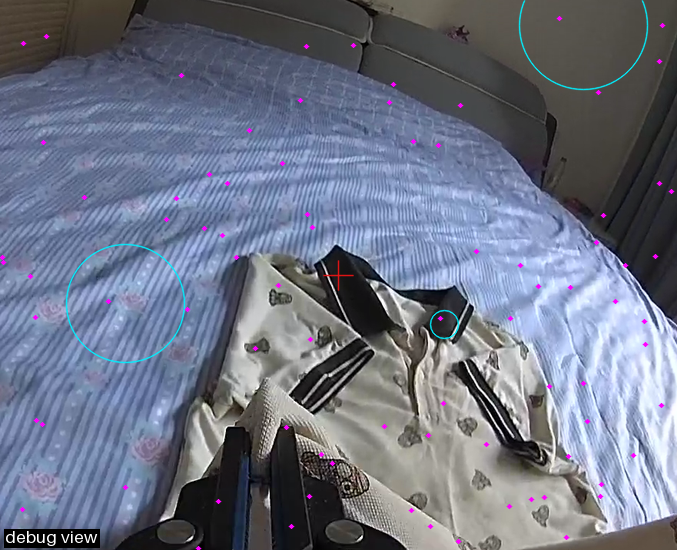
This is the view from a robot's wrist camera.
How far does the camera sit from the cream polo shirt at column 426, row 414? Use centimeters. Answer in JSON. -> {"estimate_cm": 36.6}
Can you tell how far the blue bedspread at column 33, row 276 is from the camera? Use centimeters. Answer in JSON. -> {"estimate_cm": 31.9}
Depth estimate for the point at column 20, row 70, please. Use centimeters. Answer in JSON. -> {"estimate_cm": 156.3}
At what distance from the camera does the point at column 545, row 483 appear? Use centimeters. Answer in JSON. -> {"estimate_cm": 34.8}
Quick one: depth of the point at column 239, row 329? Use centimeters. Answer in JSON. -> {"estimate_cm": 35.7}
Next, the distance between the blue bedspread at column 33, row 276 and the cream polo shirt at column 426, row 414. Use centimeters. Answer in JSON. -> {"estimate_cm": 33.7}
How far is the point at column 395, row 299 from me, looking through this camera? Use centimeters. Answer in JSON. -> {"estimate_cm": 45.7}
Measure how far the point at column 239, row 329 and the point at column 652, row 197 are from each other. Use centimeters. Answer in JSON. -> {"estimate_cm": 232.0}
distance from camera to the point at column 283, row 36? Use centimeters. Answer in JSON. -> {"estimate_cm": 168.2}
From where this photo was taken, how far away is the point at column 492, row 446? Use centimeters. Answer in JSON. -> {"estimate_cm": 36.6}
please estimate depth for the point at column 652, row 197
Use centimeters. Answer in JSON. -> {"estimate_cm": 193.3}
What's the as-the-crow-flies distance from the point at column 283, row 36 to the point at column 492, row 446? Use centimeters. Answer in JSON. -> {"estimate_cm": 173.1}
